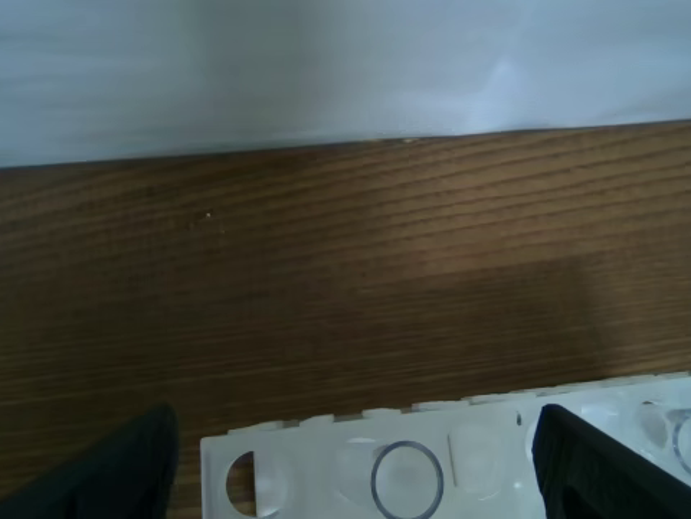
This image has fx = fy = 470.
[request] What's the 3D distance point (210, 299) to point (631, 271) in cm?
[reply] 22.6 centimetres
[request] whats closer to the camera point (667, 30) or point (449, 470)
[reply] Point (449, 470), it seems.
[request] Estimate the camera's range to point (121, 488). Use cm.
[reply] The depth is 8.0 centimetres.
